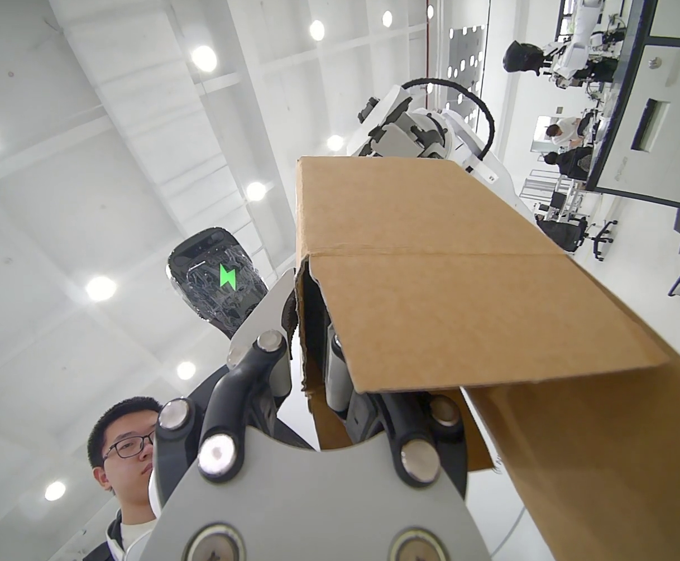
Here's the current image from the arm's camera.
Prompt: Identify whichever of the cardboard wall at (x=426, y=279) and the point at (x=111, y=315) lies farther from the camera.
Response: The point at (x=111, y=315) is deeper.

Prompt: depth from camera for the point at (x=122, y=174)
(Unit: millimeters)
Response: About 2780 millimeters from the camera.

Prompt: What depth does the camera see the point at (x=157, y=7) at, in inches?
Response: 95 inches, roughly.

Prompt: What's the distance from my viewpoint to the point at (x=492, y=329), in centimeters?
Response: 8 centimeters from the camera.

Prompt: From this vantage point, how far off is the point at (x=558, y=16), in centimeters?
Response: 508 centimeters, roughly.

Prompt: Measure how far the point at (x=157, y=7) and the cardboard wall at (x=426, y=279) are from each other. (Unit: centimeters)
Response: My estimate is 418 centimeters.

